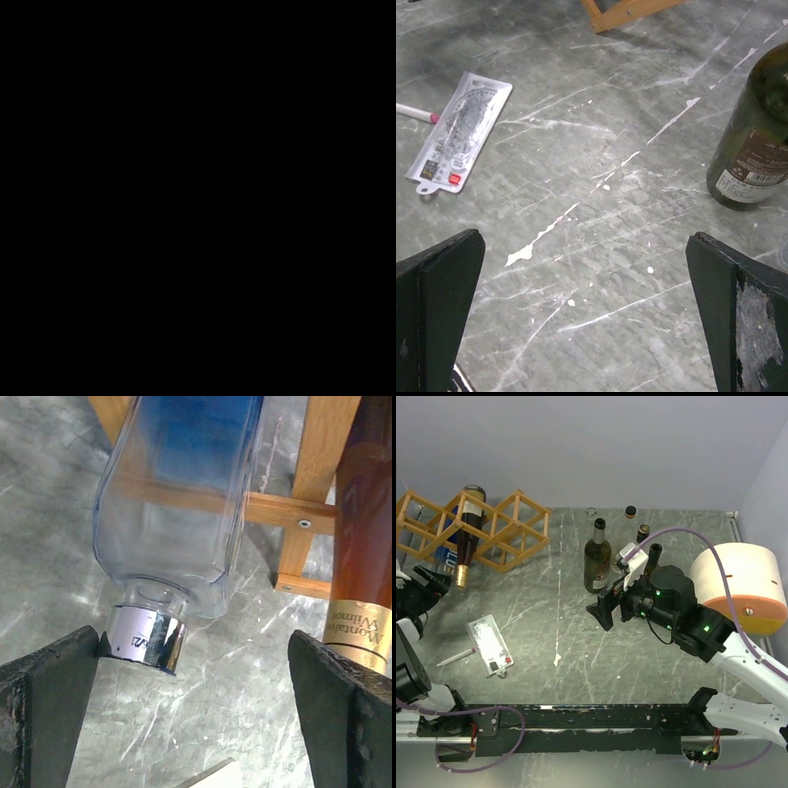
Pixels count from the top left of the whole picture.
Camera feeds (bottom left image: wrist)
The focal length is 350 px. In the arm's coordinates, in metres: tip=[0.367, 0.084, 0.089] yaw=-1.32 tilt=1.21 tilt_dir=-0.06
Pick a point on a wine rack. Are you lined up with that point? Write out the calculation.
Wine rack: at (323, 462)
Going straight down, the gripper lands at: (109, 645)
Gap right in the picture ≈ 0.052 m
Gap up in the picture ≈ 0.087 m
Picture right, in the arm's axes = (cos(yaw), sin(yaw)) = (cos(-1.32), sin(-1.32)) = (0.248, -0.969)
Picture up, in the arm's axes = (-sin(yaw), cos(yaw)) = (0.969, 0.248)
Move = gap right · picture right + gap up · picture up = 0.052 · (0.248, -0.969) + 0.087 · (0.969, 0.248) = (0.097, -0.029) m
Target = tip + move = (0.367, 0.084) + (0.097, -0.029) = (0.464, 0.055) m
Distance to move = √(0.097² + (-0.029)²) = 0.101 m
Lined up (within 0.02 m)? 0.101 ≥ 0.02, so no
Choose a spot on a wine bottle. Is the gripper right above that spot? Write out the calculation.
Wine bottle: at (384, 503)
Going straight down, the gripper lands at: (109, 645)
Gap right in the picture ≈ 0.058 m
Gap up in the picture ≈ 0.057 m
Picture right, in the arm's axes = (cos(yaw), sin(yaw)) = (cos(-1.32), sin(-1.32)) = (0.248, -0.969)
Picture up, in the arm's axes = (-sin(yaw), cos(yaw)) = (0.969, 0.248)
Move = gap right · picture right + gap up · picture up = 0.058 · (0.248, -0.969) + 0.057 · (0.969, 0.248) = (0.070, -0.042) m
Target = tip + move = (0.367, 0.084) + (0.070, -0.042) = (0.437, 0.042) m
Distance to move = √(0.070² + (-0.042)²) = 0.082 m
Lined up (within 0.02 m)? 0.082 ≥ 0.02, so no
